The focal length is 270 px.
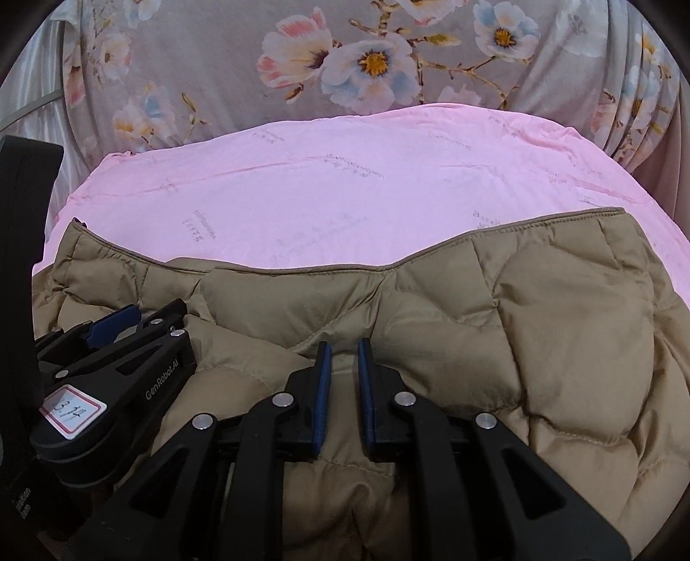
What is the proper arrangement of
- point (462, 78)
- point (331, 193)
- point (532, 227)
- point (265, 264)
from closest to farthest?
point (532, 227), point (265, 264), point (331, 193), point (462, 78)

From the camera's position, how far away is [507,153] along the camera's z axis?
36.9 cm

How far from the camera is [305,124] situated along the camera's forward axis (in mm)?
473

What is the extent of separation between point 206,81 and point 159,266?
1.910 ft

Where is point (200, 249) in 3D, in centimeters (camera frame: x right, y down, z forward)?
(-15.2, -3.3, 25.1)

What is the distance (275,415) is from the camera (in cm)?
6.6

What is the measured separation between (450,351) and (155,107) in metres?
0.846

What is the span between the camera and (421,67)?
1.394ft

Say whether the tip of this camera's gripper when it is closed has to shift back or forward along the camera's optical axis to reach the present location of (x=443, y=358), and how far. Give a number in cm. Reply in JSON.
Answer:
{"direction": "back", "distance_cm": 2.4}

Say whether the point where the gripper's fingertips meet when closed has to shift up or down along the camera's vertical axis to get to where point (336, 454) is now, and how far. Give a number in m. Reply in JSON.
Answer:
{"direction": "down", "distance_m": 0.029}

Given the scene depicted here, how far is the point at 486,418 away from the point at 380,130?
49.1 centimetres

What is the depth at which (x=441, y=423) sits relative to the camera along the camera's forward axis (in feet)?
0.204

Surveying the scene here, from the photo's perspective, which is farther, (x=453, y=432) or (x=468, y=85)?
(x=468, y=85)

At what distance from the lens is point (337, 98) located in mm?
512

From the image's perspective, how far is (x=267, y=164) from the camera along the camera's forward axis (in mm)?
380

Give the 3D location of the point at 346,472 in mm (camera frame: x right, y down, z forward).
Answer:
(1, 72, 80)

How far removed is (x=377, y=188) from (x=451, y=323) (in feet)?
0.719

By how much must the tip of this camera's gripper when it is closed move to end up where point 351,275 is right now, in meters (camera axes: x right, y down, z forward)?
(0.002, -0.039, 0.010)

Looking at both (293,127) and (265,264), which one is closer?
(265,264)

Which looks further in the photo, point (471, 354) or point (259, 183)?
point (259, 183)

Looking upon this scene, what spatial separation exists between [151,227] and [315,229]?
0.888ft

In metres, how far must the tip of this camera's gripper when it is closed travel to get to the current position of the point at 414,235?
0.138

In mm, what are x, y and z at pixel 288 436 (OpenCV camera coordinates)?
(-15, 43, 62)

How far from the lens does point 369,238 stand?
0.758 ft

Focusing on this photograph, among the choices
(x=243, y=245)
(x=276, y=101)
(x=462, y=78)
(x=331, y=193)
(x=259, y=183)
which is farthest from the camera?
(x=276, y=101)

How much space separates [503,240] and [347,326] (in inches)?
3.98

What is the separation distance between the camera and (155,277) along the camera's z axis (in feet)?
0.505
